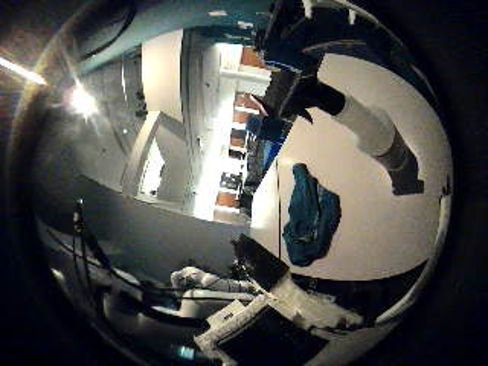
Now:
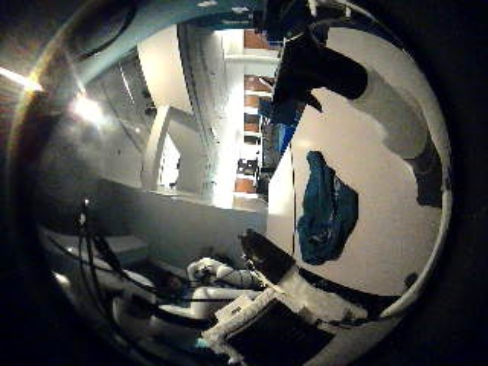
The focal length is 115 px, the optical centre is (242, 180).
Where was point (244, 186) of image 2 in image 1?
[226, 200]
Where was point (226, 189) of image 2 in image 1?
[208, 202]
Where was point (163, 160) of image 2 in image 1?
[147, 166]
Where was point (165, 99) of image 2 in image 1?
[157, 104]
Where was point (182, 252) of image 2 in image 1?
[160, 263]
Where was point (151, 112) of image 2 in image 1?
[142, 114]
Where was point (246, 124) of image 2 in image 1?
[232, 139]
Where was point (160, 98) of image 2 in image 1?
[153, 102]
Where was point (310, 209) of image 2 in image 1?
[296, 214]
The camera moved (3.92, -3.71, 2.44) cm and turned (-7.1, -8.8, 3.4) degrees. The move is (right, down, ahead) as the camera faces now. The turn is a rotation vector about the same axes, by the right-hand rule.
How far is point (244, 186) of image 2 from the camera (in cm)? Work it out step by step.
In image 1: (226, 200)
Lens distortion: small
With the camera's turn undone = (226, 200) rotated by (7.1, 8.8, -3.4) degrees = (245, 186)
Shift in x = 245 − 244 = 1 px, too small to triangulate
Estimated depth ≈ 576.3 cm
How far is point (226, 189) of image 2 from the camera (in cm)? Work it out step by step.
In image 1: (208, 202)
Lens distortion: small
With the camera's turn undone = (208, 202) rotated by (7.1, 8.8, -3.4) degrees = (228, 188)
Shift in x = 228 − 226 = 2 px, too small to triangulate
Estimated depth ≈ 563.1 cm
